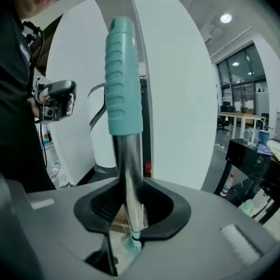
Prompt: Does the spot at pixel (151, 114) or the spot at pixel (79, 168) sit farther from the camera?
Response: spot at pixel (79, 168)

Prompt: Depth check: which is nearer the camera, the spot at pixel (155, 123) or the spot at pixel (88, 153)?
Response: spot at pixel (155, 123)

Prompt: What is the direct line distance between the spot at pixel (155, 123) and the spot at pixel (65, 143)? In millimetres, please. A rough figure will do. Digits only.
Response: 948

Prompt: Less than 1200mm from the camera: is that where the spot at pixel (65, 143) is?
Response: Yes.

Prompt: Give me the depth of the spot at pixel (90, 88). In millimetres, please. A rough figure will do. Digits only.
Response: 974

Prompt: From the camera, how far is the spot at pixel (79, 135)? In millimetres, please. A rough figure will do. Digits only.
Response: 863

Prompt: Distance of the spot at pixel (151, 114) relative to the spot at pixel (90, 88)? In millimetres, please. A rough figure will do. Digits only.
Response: 1289

